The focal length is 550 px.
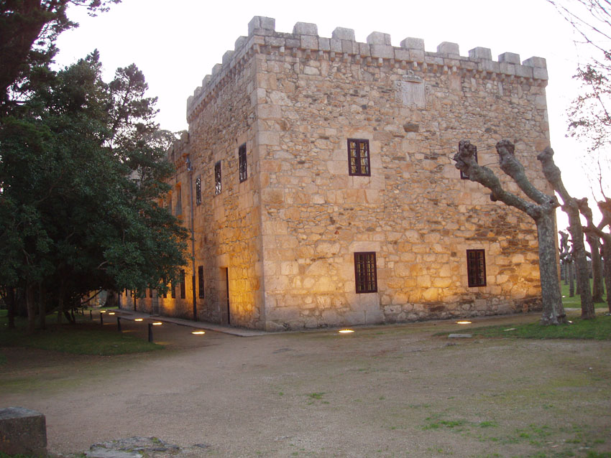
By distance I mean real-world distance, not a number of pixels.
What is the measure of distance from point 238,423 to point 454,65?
14.6 m

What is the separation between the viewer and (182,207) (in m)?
22.9

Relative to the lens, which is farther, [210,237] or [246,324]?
[210,237]

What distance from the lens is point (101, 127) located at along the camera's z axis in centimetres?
1524

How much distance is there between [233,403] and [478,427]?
318 centimetres

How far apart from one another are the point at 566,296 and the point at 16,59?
80.7ft

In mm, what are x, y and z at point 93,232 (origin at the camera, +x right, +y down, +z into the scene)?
(-5294, 99, 13633)

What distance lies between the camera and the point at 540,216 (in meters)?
11.8

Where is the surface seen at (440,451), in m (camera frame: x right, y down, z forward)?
(1.13, 1.86, 4.57)

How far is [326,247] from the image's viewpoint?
15.2 metres

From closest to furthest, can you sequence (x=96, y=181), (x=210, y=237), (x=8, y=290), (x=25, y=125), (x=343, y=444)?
(x=343, y=444)
(x=25, y=125)
(x=96, y=181)
(x=210, y=237)
(x=8, y=290)

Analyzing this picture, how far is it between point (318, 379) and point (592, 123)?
12.8 meters

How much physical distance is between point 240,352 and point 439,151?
30.4ft

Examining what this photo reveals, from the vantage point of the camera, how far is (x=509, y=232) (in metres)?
17.9

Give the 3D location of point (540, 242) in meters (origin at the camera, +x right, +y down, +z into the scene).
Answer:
(5.06, 0.30, 11.76)

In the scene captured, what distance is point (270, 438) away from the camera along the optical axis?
5.28 m

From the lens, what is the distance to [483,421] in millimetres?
5277

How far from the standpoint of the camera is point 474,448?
4.57m

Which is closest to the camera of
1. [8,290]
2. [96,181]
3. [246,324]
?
[96,181]

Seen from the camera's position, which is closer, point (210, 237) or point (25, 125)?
point (25, 125)

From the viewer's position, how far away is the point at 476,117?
58.1ft

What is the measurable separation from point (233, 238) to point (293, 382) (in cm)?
925

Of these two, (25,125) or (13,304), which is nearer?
(25,125)
